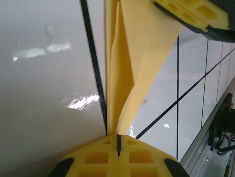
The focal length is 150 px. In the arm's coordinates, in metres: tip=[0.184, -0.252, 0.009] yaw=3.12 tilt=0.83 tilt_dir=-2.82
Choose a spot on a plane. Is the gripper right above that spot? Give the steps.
Plane: pixel (128, 55)
Where the gripper would land: (115, 140)
Offset right in the image ≈ 0.011 m
Offset up in the image ≈ 0.054 m
Image right, in the arm's axes = (cos(yaw), sin(yaw)) = (cos(3.12), sin(3.12)) = (-1.000, 0.022)
Image up, in the arm's axes = (-sin(yaw), cos(yaw)) = (-0.022, -1.000)
Move = offset right × image right + offset up × image up = 0.011 × (-1.000, 0.022) + 0.054 × (-0.022, -1.000) = (-0.012, -0.054) m
New position = tip + move = (0.184, -0.252) + (-0.012, -0.054) = (0.172, -0.306) m
Length of the move = √((-0.012)² + (-0.054)²) = 0.055 m
Lined up (within 0.02 m)? 0.055 ≥ 0.02, so no
